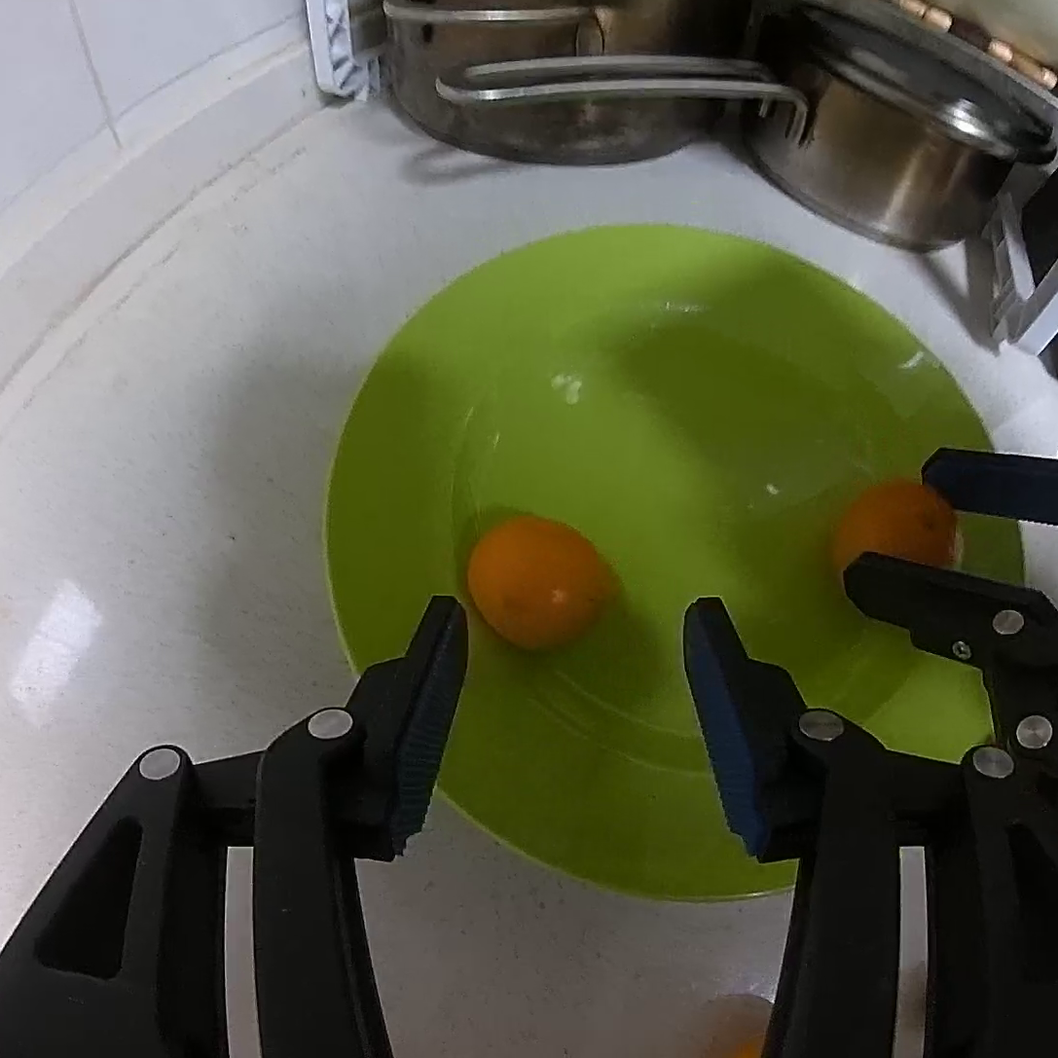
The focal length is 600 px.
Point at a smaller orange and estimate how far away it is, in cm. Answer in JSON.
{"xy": [541, 583], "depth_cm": 13.4}
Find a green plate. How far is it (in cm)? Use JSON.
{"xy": [692, 399], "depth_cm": 19.8}
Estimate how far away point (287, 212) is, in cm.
24.3
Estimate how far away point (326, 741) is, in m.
0.07
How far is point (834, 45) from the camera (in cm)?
20.6
